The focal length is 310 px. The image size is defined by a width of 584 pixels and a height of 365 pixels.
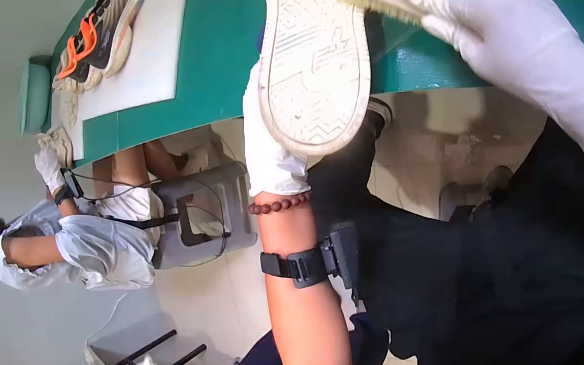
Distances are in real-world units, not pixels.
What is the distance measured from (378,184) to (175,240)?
0.73m

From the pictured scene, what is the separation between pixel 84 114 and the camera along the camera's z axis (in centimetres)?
68.7

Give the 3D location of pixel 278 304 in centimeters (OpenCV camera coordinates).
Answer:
(-1.7, 12.6, 29.9)

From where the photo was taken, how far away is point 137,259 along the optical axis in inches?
33.07

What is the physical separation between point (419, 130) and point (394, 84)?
73.3 centimetres

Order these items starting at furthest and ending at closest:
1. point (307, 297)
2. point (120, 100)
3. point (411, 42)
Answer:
point (120, 100), point (307, 297), point (411, 42)

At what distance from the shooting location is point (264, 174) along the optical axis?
0.29 metres

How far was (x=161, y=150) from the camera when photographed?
1.08m

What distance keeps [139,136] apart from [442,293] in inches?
22.61

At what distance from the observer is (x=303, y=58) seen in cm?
22.6

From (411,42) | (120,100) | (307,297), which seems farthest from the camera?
(120,100)

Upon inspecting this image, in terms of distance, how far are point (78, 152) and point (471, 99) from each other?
1217 millimetres

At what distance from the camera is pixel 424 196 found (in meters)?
0.94

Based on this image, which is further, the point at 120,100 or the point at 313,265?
the point at 120,100

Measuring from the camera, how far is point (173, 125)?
463 millimetres

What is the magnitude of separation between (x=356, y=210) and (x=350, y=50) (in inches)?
14.08

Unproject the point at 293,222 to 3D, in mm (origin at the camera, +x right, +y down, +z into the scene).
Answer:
(1, 39, 296)

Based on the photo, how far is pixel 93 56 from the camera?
18.35 inches

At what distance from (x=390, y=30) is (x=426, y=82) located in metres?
0.07

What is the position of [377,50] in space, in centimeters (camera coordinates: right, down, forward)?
(7.9, -13.2, 27.3)

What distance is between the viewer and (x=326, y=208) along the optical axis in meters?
0.58
